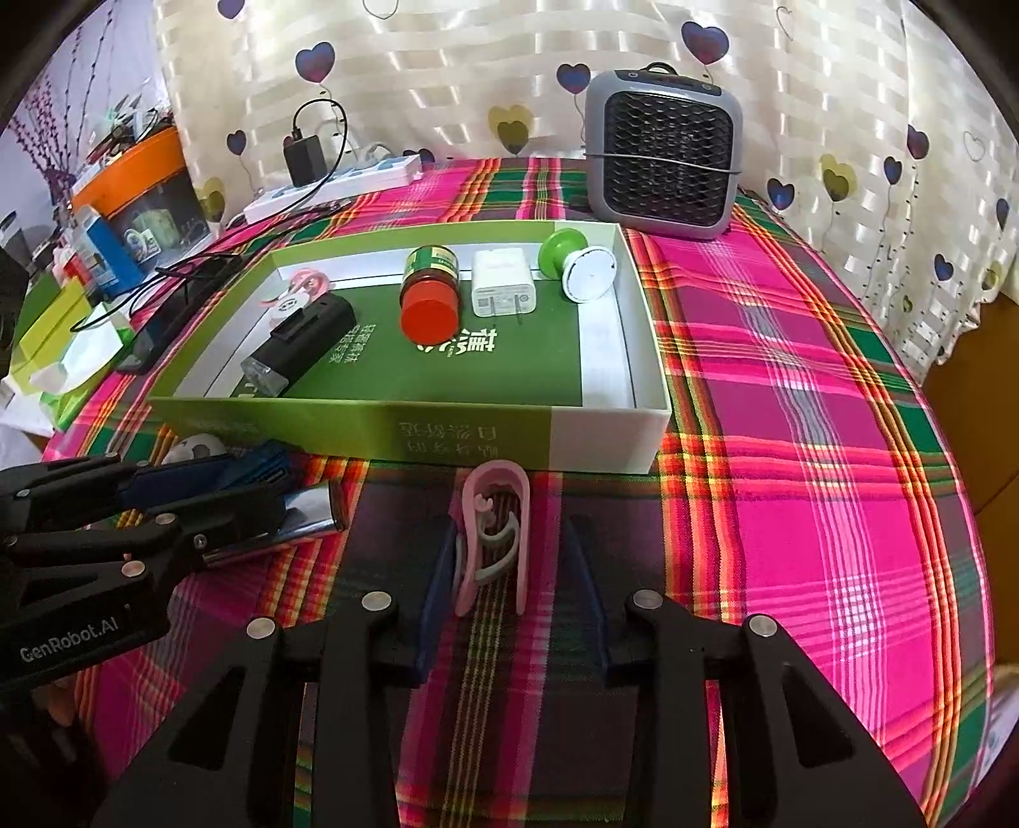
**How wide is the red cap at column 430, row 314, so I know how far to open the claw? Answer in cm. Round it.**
3 centimetres

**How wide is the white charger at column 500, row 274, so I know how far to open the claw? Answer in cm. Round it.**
3 centimetres

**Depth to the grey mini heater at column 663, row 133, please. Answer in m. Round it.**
0.20 metres

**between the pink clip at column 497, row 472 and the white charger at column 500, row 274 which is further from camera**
The white charger

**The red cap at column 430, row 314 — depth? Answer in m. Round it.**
0.17 metres

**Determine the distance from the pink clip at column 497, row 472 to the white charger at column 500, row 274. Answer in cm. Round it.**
12 centimetres

